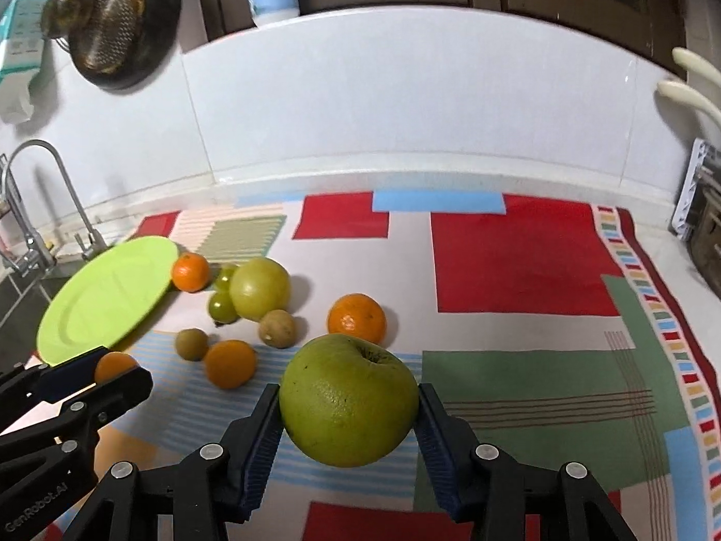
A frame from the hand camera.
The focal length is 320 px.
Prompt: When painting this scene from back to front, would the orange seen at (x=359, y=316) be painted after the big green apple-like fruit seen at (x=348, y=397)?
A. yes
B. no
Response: B

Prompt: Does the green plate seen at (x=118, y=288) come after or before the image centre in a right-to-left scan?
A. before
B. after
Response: B

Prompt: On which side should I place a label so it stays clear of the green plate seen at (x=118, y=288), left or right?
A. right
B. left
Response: A

